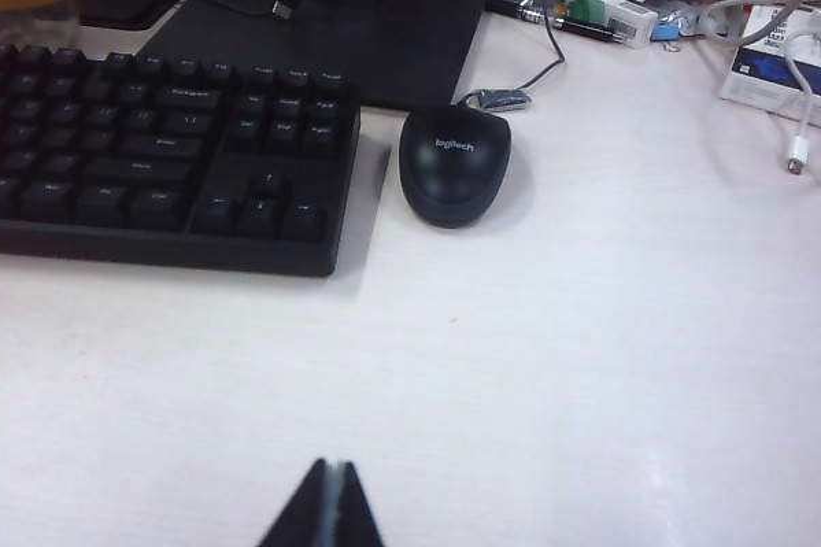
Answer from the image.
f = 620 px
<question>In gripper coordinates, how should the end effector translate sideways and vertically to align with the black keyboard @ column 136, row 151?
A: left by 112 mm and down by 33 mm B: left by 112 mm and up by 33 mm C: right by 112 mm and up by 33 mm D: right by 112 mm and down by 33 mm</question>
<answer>A</answer>
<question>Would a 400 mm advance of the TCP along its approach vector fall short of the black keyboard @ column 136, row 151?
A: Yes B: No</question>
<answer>B</answer>
